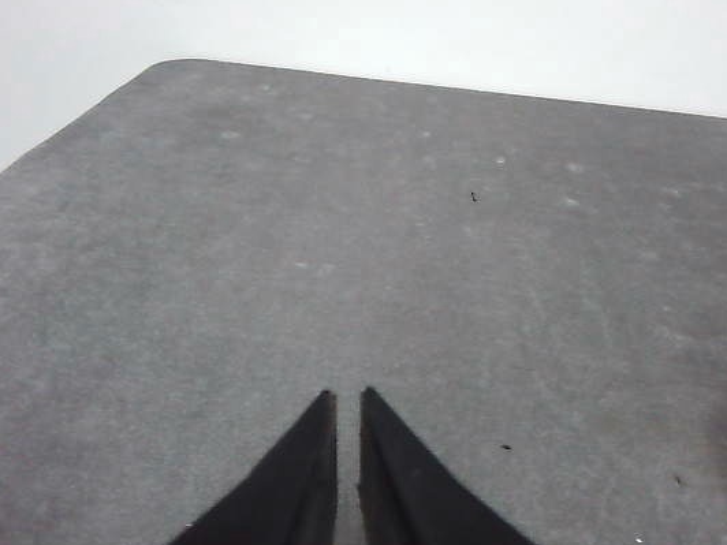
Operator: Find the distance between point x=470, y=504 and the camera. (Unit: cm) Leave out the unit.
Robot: 8.2
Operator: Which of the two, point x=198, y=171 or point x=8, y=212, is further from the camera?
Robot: point x=198, y=171
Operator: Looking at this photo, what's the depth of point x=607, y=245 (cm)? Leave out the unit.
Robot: 43.7
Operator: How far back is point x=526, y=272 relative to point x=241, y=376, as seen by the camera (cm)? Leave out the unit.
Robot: 10.1
